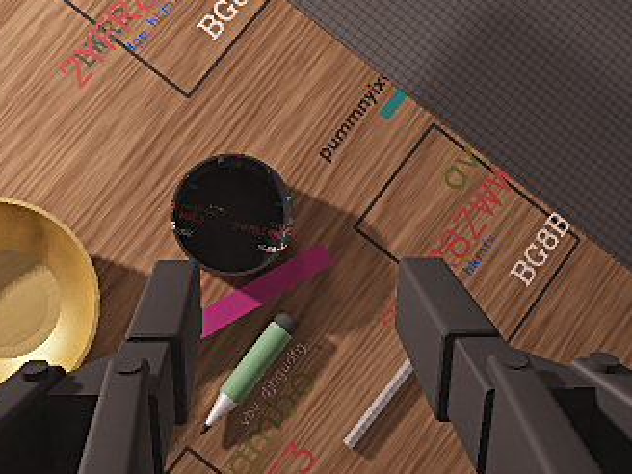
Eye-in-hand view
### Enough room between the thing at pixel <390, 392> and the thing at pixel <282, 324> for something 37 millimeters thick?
yes

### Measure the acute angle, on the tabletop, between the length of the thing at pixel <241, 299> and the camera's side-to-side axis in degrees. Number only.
30

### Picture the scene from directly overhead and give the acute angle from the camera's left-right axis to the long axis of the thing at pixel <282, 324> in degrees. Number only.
52

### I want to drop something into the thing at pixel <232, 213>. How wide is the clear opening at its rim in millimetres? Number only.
78

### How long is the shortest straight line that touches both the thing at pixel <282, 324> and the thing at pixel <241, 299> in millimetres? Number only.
11

